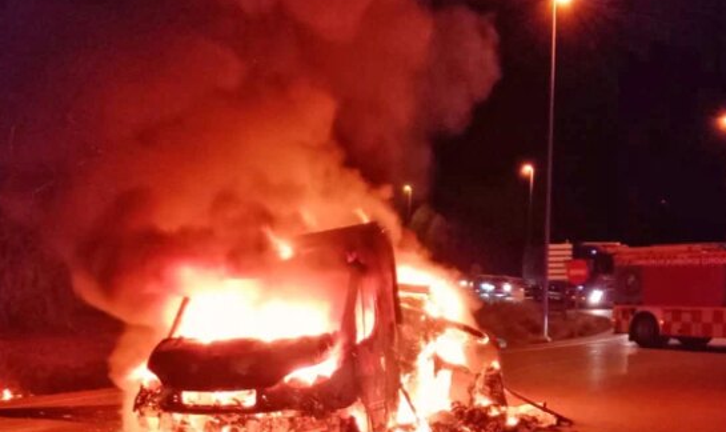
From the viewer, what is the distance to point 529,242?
5735 centimetres

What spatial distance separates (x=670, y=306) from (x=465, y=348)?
45.1 ft

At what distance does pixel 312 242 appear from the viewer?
9794 mm

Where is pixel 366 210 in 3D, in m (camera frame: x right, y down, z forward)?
(0.06, -0.08, 14.19)

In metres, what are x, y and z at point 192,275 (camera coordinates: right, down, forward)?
(-1.81, 0.63, 10.86)

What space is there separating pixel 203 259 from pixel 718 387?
8.54 m

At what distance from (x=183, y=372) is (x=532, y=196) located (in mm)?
46763

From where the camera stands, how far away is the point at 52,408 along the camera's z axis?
12.9 meters

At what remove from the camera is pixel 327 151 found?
1445 cm

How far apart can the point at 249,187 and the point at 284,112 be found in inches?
58.5

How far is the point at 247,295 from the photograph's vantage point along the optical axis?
966 cm

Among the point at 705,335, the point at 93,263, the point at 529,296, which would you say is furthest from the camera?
the point at 529,296

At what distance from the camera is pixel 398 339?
10190 millimetres

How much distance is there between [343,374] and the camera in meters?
8.40

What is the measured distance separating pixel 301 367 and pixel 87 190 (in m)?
7.60

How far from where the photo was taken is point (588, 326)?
3239cm

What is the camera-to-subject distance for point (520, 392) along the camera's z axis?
14.7 meters

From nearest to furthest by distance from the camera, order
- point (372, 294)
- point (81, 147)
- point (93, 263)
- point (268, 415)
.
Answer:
point (268, 415) → point (372, 294) → point (81, 147) → point (93, 263)

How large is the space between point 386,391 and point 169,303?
527cm

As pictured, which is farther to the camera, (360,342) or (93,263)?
(93,263)

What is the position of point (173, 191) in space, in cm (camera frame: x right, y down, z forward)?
(-251, -33, 1364)

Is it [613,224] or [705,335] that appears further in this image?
[613,224]

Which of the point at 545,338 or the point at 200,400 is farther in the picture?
the point at 545,338
